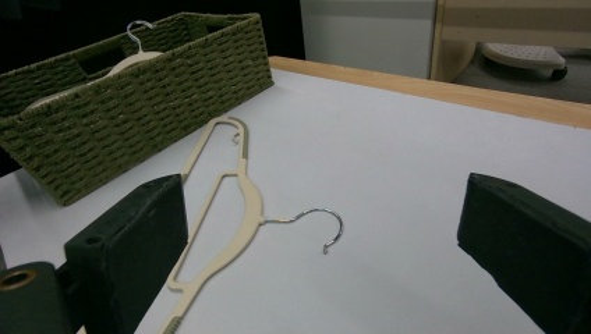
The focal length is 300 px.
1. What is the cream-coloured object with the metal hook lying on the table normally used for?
It is normally used for hanging up clothes.
2. Of the green woven basket at column 141, row 105 and the spot at pixel column 308, row 251, which is a longer way from the camera?
The green woven basket at column 141, row 105.
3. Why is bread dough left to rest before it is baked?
It is left to rest so the yeast can make gas that causes the dough to rise.
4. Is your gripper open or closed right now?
My gripper is open.
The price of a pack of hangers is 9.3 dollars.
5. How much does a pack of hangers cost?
A pack of hangers costs 9.3 dollars.
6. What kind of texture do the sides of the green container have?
A woven, braided texture
7. What distance separates the spot at pixel column 280, row 54 from the camera?
158.2 cm.
8. Estimate depth: the spot at pixel column 516, row 63.
154.1 cm.
